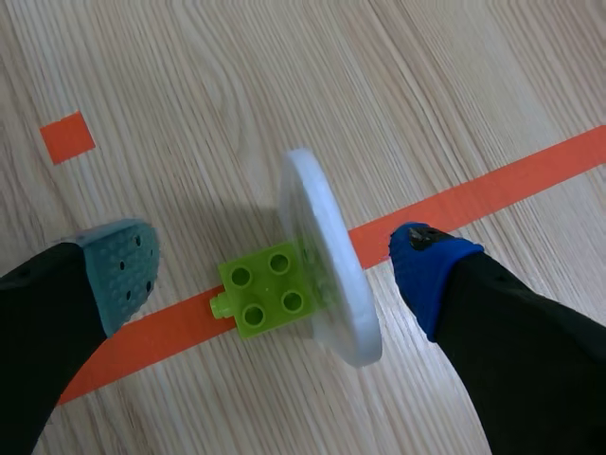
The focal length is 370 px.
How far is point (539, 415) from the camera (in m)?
0.071
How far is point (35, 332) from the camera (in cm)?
9.1
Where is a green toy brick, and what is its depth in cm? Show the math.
Position in the image: (266, 296)
Endpoints: (245, 257), (270, 329)
Apparent size = sqrt((270 - 245)^2 + (329 - 257)^2) = 76 px
Physical size: about 3.4 cm
Distance = focal length * physical size / apparent size = 370 * 3.4 / 76 = 16.6 cm
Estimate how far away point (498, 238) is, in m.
0.196
